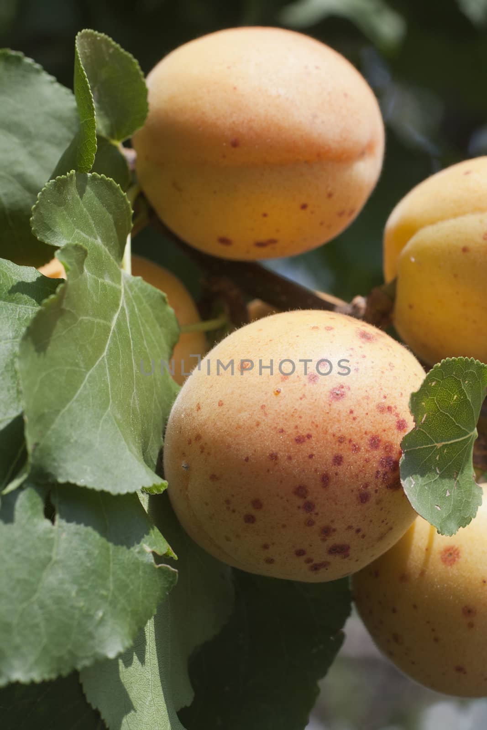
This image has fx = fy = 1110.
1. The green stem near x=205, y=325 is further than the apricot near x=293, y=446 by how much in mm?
64 mm.
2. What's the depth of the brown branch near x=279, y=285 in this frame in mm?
240 mm.
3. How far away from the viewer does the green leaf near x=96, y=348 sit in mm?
172 mm.
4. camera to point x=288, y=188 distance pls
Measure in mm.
213 mm.
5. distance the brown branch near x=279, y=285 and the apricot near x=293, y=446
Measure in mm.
73 mm.
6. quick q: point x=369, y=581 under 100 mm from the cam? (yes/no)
No.
